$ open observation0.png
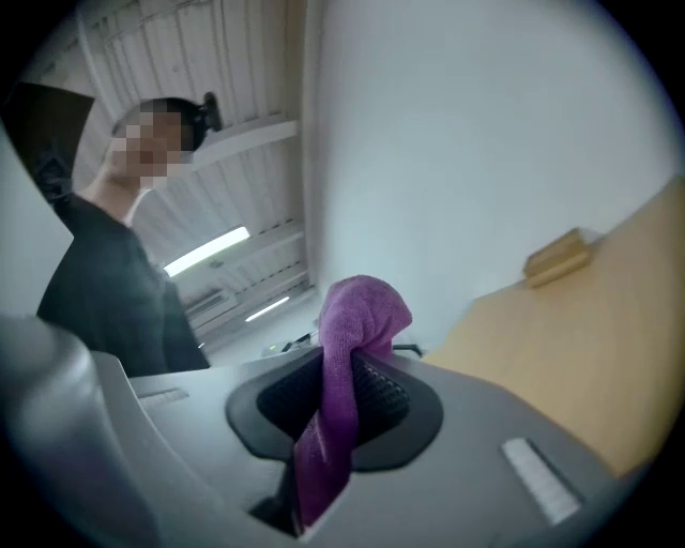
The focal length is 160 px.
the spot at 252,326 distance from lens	357.6 centimetres
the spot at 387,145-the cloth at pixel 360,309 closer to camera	the cloth at pixel 360,309
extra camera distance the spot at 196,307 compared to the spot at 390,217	153.0 centimetres
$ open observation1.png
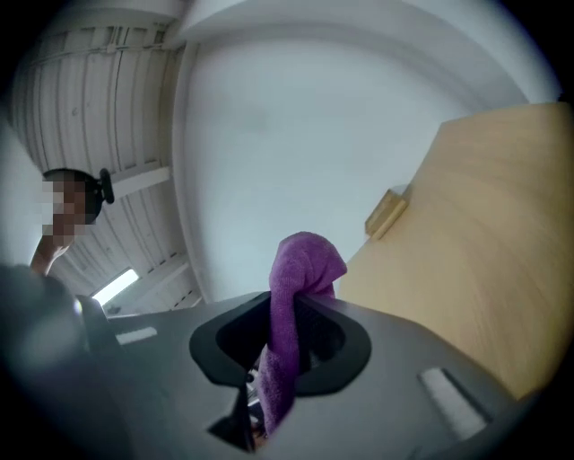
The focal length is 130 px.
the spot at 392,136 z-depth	44.0 centimetres
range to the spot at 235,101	64.5 centimetres
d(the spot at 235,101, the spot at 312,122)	52.5 centimetres
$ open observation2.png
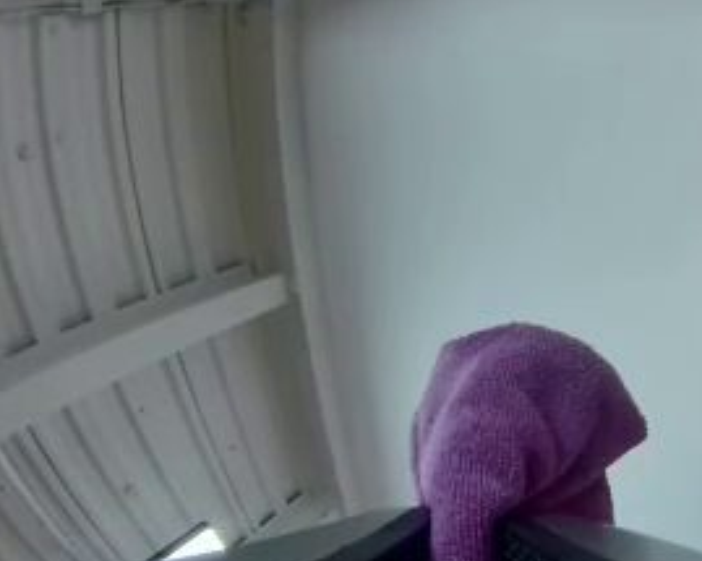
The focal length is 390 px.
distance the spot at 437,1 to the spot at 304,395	180.1 centimetres
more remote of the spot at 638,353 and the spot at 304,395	the spot at 304,395
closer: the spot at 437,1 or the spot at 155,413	the spot at 437,1
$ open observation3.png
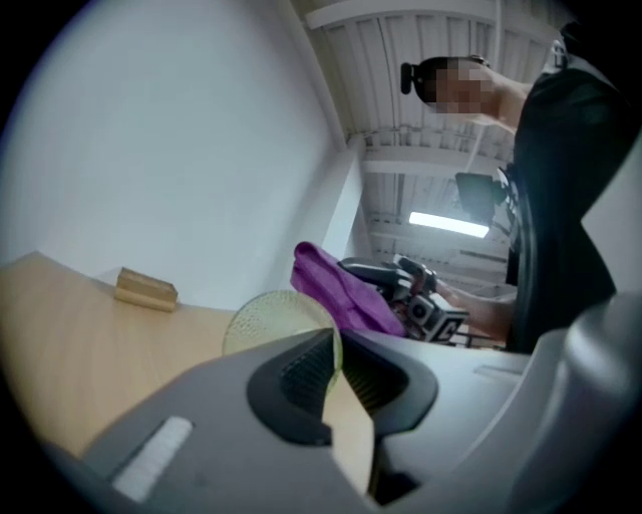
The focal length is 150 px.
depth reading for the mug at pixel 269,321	11.7 centimetres
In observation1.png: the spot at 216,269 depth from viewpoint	178.3 centimetres
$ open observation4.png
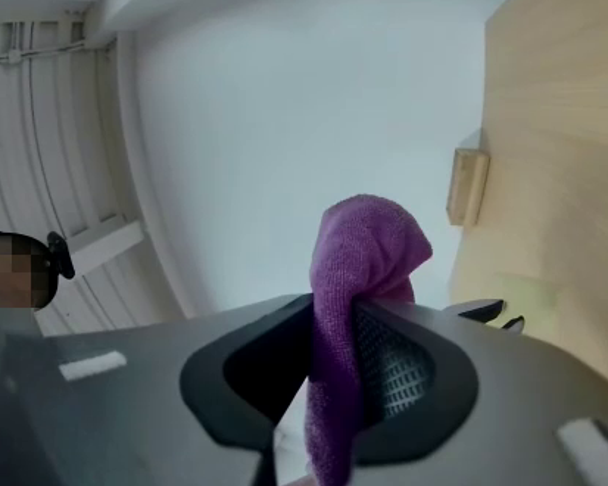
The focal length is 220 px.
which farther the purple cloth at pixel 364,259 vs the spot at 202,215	the spot at 202,215
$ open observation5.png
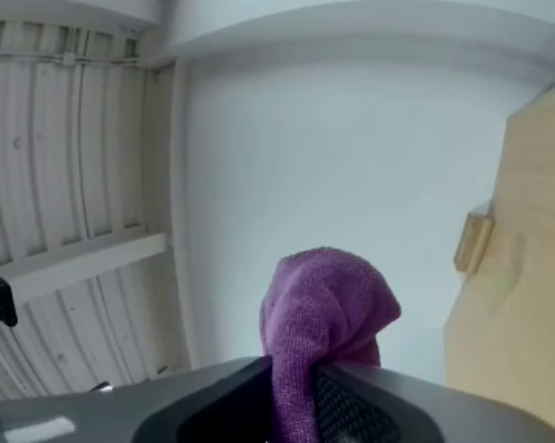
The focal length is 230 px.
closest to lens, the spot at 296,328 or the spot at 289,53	the spot at 296,328
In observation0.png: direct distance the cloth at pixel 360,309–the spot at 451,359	54.4 centimetres
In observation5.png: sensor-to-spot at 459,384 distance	50.0 centimetres
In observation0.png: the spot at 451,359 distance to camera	42.6 centimetres
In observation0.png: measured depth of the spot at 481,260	58.4 centimetres
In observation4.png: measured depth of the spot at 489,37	30.1 centimetres
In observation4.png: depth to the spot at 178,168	110.9 centimetres
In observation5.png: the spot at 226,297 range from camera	160.1 centimetres
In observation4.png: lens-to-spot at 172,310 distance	190.4 centimetres
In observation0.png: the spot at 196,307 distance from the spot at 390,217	368.3 centimetres
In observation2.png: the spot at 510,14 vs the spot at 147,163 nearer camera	the spot at 510,14
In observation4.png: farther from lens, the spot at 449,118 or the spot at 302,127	the spot at 302,127
